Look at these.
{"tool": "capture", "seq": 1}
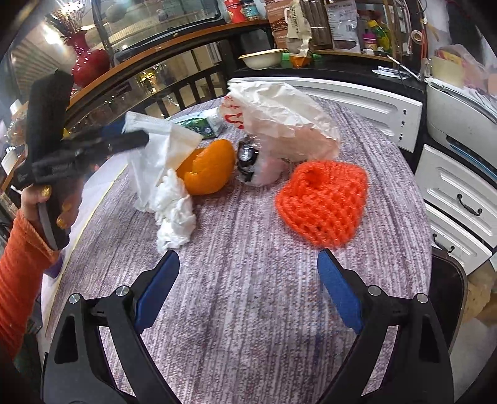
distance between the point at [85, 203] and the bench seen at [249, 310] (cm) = 47
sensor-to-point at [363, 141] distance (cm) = 22
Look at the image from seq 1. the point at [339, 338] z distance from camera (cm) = 10
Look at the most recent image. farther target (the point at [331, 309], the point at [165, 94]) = point at [165, 94]
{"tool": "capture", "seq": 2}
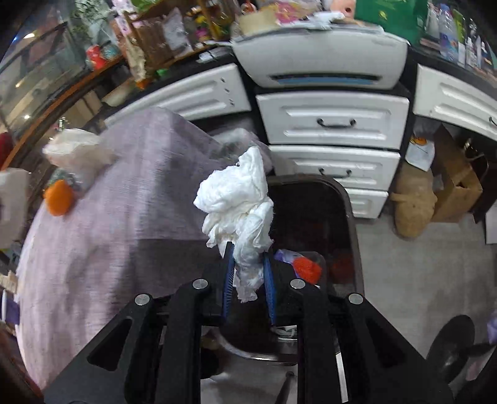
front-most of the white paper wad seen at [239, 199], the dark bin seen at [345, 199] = white paper wad
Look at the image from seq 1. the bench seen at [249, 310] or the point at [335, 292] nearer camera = point at [335, 292]
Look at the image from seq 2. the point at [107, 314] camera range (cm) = 9
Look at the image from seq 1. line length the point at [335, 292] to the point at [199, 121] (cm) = 32
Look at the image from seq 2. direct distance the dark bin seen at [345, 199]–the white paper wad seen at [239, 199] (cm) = 23
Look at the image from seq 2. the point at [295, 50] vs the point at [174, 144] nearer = point at [174, 144]
